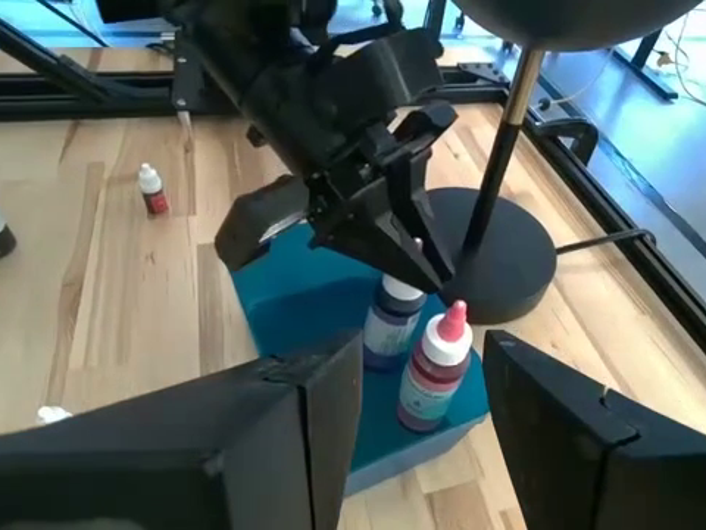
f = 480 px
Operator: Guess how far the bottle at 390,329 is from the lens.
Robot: Approx. 12.6 in
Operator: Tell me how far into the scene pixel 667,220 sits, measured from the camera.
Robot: Approx. 73.7 in
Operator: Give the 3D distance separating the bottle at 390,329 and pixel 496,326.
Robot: Approx. 4.8 in
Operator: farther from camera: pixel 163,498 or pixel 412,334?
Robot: Pixel 412,334
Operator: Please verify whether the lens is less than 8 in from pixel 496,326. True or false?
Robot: False
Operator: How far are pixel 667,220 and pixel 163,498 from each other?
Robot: Approx. 89.2 in
